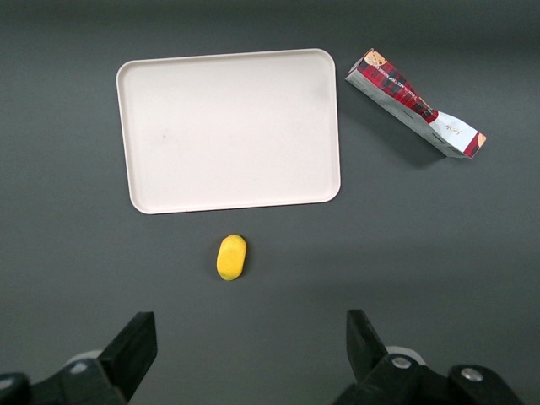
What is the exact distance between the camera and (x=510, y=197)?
0.593 metres

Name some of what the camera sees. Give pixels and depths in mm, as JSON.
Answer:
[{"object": "tray", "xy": [229, 127], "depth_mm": 587}, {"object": "box", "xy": [413, 101], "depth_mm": 498}]

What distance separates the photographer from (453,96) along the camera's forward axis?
1.886 ft

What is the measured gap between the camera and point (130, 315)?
2.026 ft

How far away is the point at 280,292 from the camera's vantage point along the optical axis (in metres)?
0.616

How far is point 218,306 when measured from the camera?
618mm

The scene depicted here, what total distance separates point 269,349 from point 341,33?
592 mm

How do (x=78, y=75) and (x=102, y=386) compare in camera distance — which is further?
(x=78, y=75)

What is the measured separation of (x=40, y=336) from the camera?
619mm

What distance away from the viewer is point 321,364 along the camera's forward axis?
24.84 inches

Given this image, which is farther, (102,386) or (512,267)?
(512,267)

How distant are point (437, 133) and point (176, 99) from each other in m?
0.440

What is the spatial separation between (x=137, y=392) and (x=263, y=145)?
53.7 centimetres

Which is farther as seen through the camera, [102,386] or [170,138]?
[170,138]

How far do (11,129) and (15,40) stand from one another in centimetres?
15.1

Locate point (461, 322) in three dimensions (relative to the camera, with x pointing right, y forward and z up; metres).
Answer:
(0.360, 0.620, -0.221)

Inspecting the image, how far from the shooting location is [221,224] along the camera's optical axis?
60.2 centimetres

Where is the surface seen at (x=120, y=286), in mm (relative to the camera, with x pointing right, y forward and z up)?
(-286, 612, -149)
